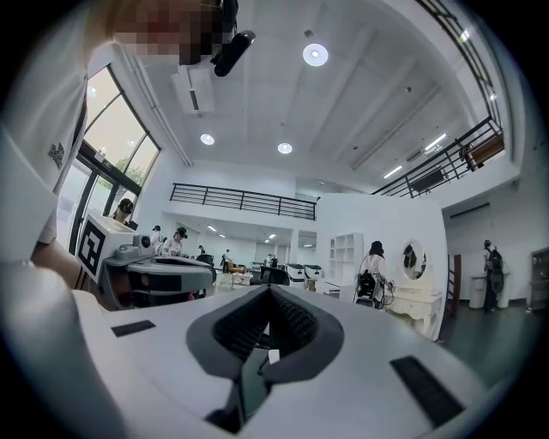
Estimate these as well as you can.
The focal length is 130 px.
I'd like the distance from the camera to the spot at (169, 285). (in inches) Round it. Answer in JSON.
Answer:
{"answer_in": 4}
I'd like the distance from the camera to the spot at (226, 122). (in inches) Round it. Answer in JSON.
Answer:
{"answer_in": 160}
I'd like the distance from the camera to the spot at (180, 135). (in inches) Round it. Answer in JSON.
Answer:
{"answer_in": 159}
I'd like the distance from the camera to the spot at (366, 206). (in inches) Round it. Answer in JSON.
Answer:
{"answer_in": 99}
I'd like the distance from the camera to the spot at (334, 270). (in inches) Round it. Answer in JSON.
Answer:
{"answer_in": 124}
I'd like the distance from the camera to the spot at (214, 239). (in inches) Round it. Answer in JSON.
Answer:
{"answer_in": 285}
